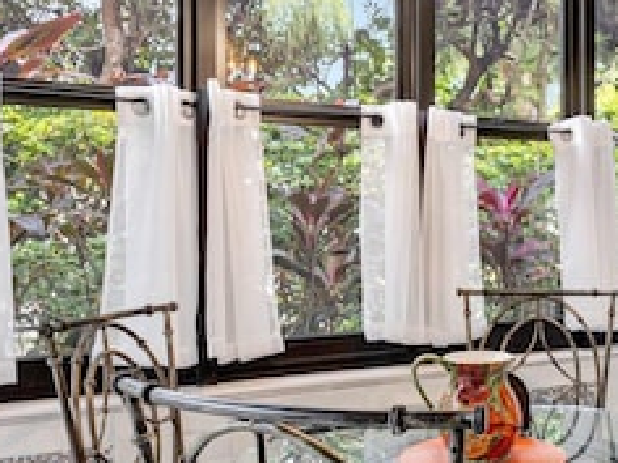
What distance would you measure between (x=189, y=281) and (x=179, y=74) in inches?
24.2

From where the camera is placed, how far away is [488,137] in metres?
2.98

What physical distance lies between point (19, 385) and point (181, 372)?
41 centimetres

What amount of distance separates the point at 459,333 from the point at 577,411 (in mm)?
654

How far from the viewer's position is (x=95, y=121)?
2503 mm

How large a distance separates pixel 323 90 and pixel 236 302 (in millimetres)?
744

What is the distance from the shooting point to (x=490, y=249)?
2.99m

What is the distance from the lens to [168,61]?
2584 millimetres

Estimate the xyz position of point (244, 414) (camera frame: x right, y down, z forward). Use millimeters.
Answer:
(-66, 204, 960)

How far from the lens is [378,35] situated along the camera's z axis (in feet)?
9.19

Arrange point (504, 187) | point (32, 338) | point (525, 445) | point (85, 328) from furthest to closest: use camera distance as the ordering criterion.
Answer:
point (504, 187), point (32, 338), point (85, 328), point (525, 445)

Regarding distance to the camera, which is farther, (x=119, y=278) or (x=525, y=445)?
(x=119, y=278)

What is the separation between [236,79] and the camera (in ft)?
8.63

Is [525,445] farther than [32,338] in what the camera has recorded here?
No

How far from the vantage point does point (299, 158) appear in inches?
107

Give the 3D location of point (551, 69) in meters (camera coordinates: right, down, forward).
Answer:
(0.92, -0.62, 3.09)

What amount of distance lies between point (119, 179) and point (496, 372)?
4.21 feet

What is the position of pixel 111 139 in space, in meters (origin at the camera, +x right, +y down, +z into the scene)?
(-0.53, -0.26, 2.51)

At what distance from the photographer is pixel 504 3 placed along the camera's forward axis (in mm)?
3033

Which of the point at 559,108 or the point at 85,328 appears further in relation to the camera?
the point at 559,108

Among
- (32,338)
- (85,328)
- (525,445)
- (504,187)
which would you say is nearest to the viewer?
(525,445)

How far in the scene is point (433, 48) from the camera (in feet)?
9.23

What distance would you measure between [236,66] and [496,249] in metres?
1.12
